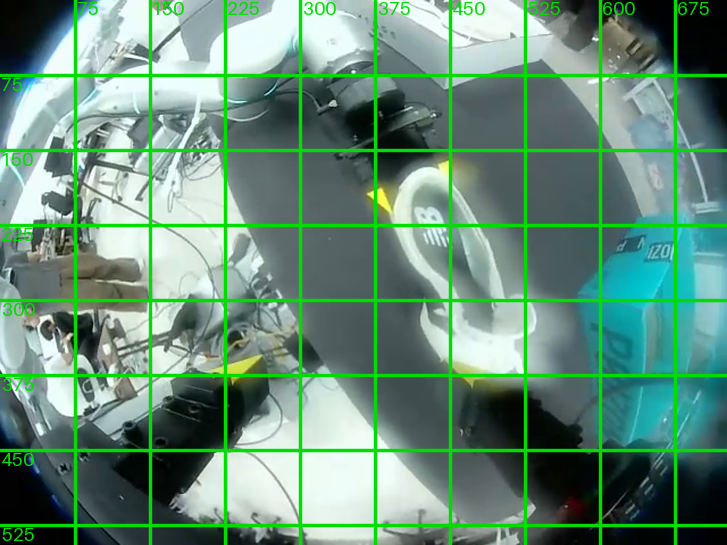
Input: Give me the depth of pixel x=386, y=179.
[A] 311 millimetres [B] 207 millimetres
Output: A
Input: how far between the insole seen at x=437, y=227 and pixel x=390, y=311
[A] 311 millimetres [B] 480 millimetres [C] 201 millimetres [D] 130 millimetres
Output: D
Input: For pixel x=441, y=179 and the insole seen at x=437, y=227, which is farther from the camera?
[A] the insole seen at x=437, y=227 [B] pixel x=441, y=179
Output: A
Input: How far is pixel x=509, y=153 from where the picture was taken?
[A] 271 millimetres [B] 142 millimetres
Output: A
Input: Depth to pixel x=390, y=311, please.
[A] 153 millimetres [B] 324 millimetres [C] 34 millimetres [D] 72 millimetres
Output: B
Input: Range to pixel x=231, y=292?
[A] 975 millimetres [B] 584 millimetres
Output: A
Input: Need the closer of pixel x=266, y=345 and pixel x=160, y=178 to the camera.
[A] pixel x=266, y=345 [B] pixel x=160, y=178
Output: A
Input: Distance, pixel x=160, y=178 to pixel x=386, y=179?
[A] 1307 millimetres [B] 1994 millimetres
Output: B
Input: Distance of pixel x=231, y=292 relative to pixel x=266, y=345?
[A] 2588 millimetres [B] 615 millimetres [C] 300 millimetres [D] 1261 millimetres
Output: C
